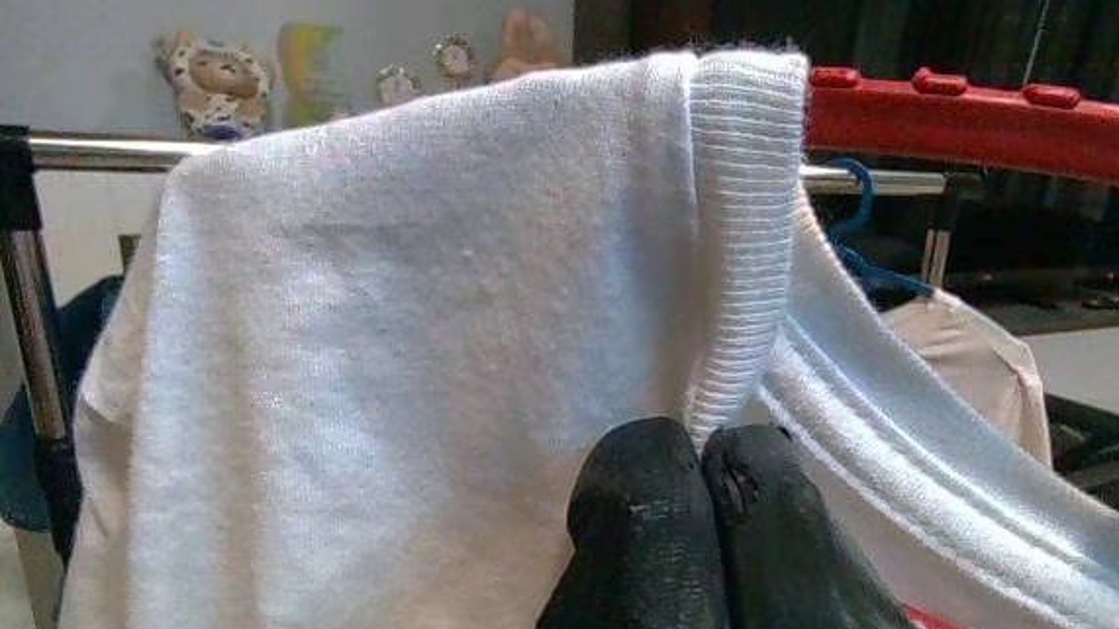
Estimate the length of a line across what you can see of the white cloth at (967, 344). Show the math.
True size ~ 15.9 cm
Opposite edges: (919, 298), (1047, 422)
Apparent size = sqrt((1047 - 919)**2 + (422 - 298)**2) = 178 px
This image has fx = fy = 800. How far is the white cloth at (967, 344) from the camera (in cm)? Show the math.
Distance = focal length * true size / apparent size = 800 * 15.9 / 178 = 71.5 cm
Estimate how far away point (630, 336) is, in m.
0.101
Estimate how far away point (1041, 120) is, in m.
0.097
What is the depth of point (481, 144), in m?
0.100
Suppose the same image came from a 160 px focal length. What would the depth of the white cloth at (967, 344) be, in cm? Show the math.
Distance = focal length * true size / apparent size = 160 * 15.9 / 178 = 14.3 cm
